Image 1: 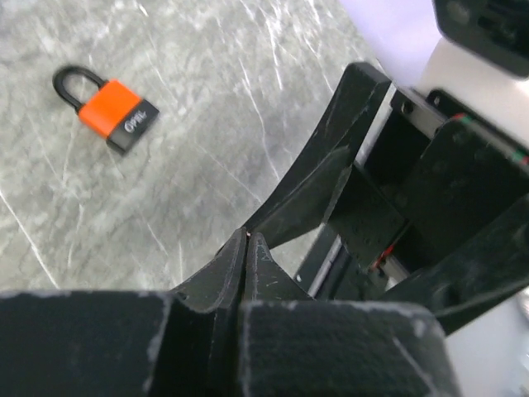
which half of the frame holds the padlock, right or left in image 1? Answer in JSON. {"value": "left"}
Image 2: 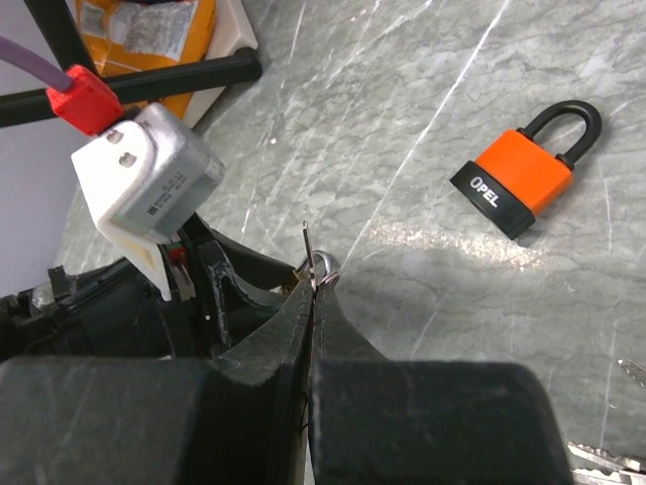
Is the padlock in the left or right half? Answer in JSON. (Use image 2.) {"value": "right"}
